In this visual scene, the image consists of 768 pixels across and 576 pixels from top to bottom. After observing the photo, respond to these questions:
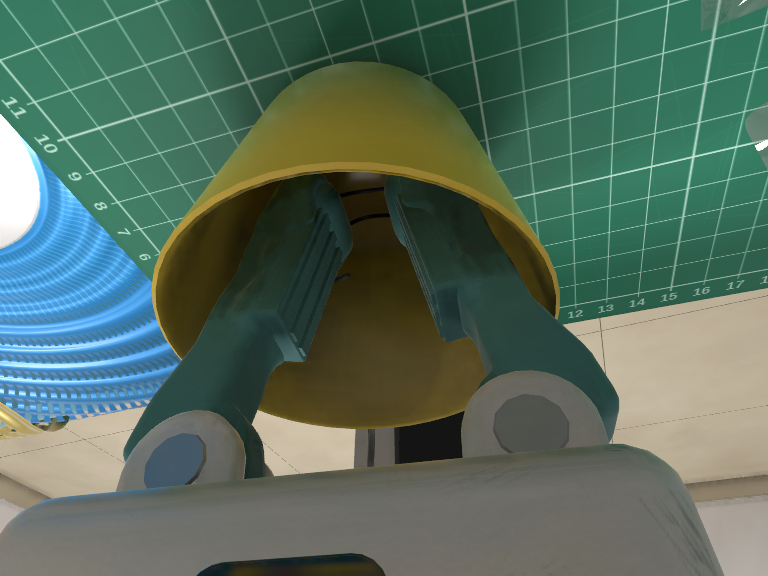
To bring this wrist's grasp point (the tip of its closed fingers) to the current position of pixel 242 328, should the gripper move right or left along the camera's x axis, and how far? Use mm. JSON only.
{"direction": "left", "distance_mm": 22}

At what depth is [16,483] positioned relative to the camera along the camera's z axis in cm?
210.2

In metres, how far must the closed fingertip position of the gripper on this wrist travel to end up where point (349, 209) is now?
0.02

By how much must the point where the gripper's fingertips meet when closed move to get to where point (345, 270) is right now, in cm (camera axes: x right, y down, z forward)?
(-0.7, 1.6, 2.1)

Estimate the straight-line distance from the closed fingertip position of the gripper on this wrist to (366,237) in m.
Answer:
0.03

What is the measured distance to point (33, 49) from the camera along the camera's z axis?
109 mm

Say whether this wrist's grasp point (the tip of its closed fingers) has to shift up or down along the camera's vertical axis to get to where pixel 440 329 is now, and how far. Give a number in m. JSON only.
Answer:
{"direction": "down", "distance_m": 0.029}

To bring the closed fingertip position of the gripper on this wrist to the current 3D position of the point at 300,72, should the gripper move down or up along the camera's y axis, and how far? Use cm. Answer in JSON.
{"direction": "up", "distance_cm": 2.7}

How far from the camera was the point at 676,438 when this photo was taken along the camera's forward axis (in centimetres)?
182.5

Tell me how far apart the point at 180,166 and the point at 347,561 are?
114mm

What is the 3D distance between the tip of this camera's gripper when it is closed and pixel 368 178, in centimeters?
1.3

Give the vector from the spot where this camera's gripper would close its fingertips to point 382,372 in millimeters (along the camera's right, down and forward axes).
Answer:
(3, 42, 4)

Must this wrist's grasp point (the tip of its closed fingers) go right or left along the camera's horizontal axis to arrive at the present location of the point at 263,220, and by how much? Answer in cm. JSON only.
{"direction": "left", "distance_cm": 2.2}

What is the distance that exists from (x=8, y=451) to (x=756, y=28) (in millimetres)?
2438

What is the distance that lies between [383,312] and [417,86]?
0.06 metres

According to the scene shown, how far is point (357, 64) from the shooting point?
10.6 cm

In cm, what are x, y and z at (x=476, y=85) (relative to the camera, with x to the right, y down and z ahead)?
(2.1, -4.6, 11.5)

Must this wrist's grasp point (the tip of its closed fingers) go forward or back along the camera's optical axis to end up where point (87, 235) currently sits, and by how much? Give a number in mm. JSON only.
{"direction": "forward", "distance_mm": 30}

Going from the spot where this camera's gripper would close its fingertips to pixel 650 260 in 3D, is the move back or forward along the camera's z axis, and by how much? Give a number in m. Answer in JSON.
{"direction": "forward", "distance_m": 0.034}

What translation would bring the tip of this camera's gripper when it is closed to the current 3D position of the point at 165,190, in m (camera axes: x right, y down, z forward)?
(-0.055, -0.005, 0.015)
